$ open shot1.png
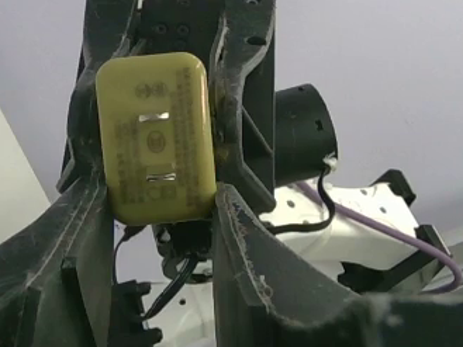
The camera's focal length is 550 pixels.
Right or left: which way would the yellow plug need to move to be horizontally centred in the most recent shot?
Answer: right
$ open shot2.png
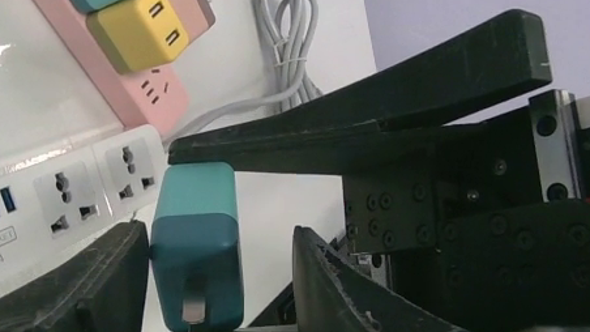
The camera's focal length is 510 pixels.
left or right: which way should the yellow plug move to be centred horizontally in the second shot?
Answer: right
